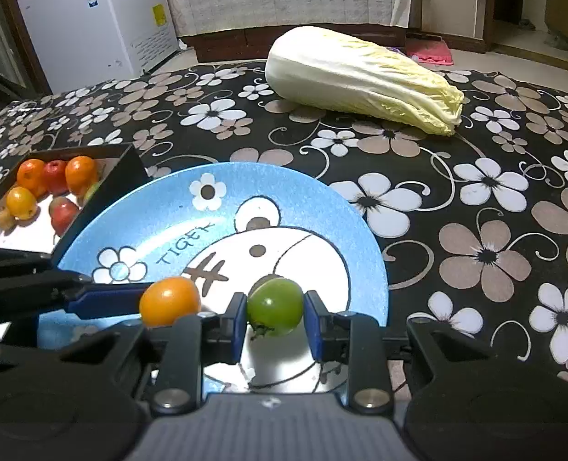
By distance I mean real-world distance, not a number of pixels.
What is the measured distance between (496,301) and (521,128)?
0.23 metres

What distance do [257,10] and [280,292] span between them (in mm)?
1744

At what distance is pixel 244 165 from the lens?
239 mm

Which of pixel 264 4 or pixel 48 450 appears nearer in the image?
pixel 48 450

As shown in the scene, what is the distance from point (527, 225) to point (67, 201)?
372mm

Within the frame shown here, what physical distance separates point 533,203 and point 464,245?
0.299 ft

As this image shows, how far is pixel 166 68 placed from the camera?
1834 mm

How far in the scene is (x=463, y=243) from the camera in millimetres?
214

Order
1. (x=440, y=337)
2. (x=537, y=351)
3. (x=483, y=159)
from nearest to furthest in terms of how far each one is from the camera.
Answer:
(x=440, y=337)
(x=537, y=351)
(x=483, y=159)

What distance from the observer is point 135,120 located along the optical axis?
1.306ft

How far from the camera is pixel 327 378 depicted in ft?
0.50

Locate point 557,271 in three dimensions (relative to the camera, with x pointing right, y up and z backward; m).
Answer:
(0.194, -0.031, -0.184)

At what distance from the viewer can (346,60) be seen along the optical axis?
28.8 cm

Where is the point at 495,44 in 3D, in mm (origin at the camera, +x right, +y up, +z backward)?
(1403, 1194, -1671)

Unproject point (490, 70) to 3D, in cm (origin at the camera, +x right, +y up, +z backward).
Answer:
(112.9, 85.2, -145.0)

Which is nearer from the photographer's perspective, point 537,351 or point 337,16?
point 537,351

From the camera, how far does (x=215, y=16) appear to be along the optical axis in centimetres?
152.9

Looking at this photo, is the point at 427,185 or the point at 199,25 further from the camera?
the point at 199,25

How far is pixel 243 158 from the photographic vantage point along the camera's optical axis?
30.5cm

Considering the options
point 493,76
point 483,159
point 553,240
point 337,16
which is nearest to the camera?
point 553,240

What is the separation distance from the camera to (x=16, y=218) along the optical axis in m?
0.29

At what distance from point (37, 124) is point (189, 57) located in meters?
1.71

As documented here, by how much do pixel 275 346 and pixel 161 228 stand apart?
0.12 metres
